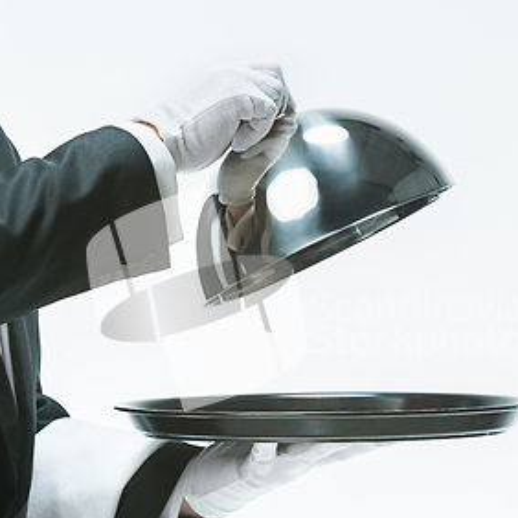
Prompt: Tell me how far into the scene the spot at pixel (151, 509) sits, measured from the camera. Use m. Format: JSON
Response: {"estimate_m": 1.334}

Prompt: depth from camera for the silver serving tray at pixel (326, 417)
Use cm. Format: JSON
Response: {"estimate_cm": 99.3}

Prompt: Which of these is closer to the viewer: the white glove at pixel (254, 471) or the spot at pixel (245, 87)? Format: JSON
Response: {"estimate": "spot at pixel (245, 87)"}

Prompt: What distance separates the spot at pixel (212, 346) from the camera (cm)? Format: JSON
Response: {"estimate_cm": 127.2}

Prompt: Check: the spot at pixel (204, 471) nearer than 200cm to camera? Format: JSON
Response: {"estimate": true}

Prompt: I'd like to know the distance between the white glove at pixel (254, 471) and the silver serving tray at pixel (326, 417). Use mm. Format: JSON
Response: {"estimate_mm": 317}

